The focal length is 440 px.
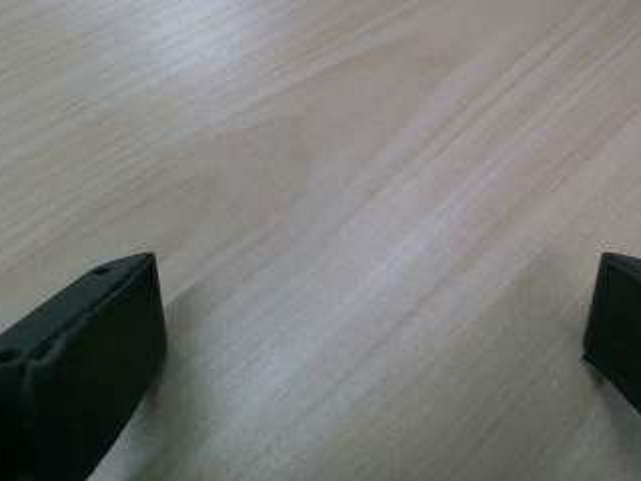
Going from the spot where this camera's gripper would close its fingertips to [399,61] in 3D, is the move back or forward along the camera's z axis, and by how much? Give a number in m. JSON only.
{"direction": "forward", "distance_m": 0.025}

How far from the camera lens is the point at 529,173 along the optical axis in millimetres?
119

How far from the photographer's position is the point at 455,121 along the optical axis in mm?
127

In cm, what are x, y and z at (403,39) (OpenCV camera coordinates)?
(2.8, -6.7, 14.3)

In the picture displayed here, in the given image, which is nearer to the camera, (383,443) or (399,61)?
(383,443)

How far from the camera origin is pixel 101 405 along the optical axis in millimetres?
65

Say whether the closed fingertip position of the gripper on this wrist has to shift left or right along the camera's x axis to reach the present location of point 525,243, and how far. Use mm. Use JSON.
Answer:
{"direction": "right", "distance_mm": 40}

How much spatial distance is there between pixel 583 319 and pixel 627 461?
3.0 centimetres

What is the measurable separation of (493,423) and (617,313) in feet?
0.112

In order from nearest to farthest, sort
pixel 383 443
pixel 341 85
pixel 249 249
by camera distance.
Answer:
pixel 383 443
pixel 249 249
pixel 341 85

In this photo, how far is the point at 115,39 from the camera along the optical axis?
145 mm

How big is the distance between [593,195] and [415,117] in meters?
0.053

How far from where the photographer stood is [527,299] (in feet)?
0.336

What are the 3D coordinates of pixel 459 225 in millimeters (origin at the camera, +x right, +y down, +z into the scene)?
(36, -4, 112)

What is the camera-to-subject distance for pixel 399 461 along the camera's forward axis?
0.088 meters

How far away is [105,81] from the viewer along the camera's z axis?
136 mm

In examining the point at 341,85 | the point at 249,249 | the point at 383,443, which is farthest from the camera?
the point at 341,85

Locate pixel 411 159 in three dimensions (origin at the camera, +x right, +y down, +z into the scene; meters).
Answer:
(0.026, -0.023, 0.121)

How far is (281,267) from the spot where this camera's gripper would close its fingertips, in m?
0.023

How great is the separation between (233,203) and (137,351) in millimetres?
51

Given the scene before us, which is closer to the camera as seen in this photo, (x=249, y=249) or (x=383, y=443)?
(x=383, y=443)

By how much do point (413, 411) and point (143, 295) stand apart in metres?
0.059

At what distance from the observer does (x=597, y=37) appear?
14.3cm

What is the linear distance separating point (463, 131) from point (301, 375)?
82mm

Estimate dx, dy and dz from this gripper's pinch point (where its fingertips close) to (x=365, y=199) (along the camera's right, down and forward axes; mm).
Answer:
(0, -18, 2)

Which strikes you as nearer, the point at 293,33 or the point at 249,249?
the point at 249,249

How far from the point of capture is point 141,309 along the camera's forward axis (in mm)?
76
